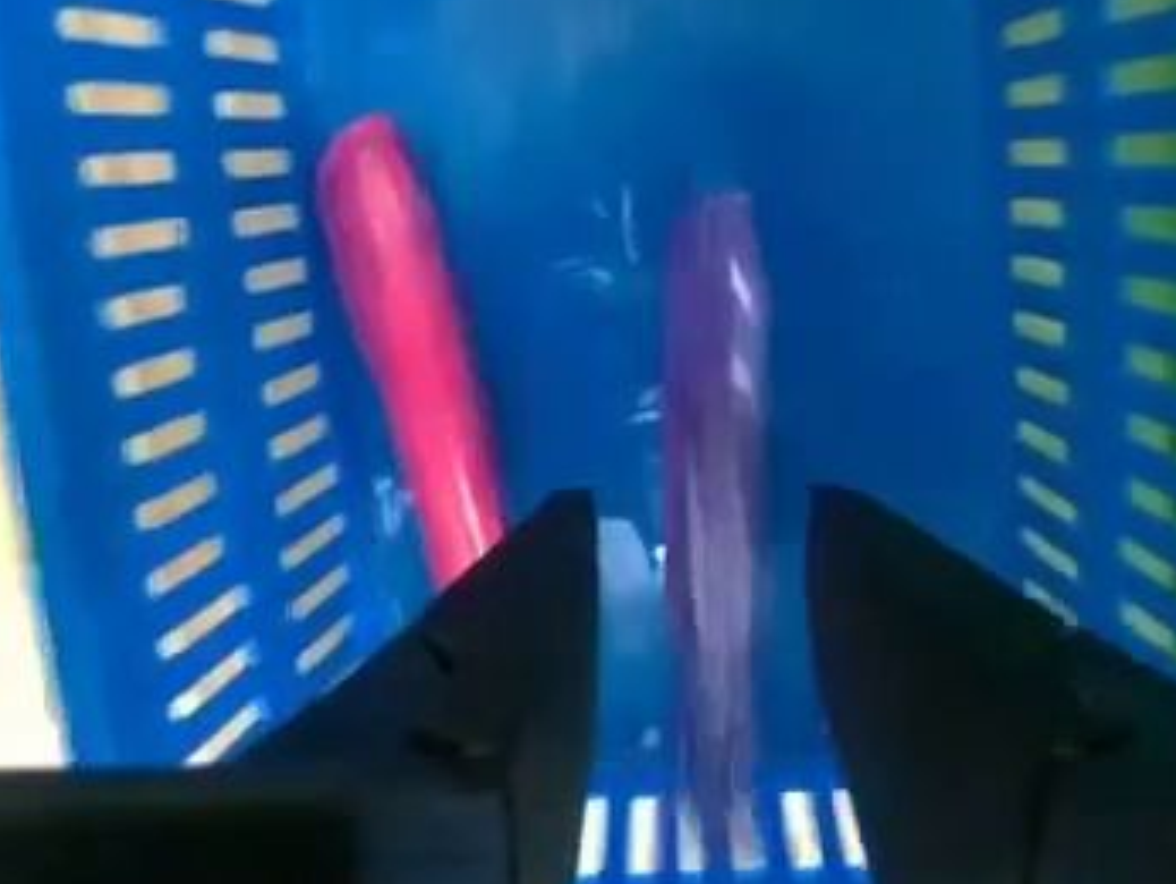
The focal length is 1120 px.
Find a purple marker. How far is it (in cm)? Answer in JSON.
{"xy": [715, 375], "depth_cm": 14.3}
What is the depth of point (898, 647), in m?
0.079
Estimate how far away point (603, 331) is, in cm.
14.8
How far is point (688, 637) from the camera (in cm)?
15.0
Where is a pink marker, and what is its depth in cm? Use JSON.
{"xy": [409, 375], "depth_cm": 14.3}
